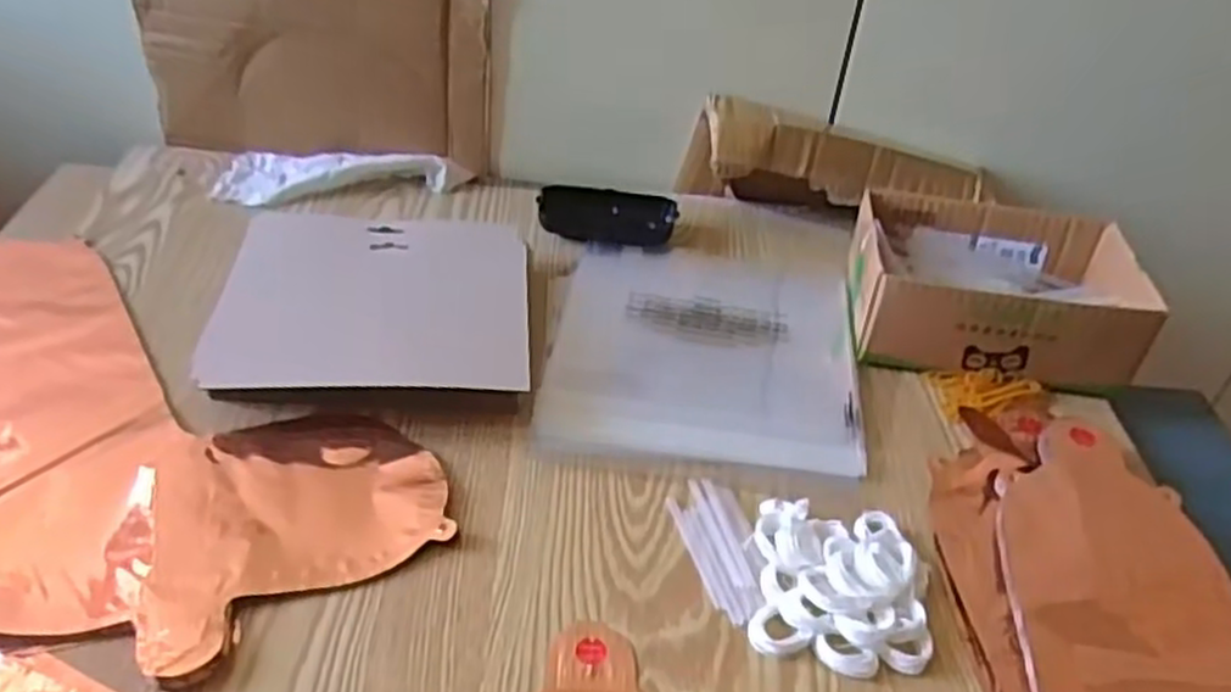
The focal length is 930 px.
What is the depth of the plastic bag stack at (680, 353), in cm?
64.7
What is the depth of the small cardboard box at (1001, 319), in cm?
65.4
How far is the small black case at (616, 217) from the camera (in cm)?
75.7
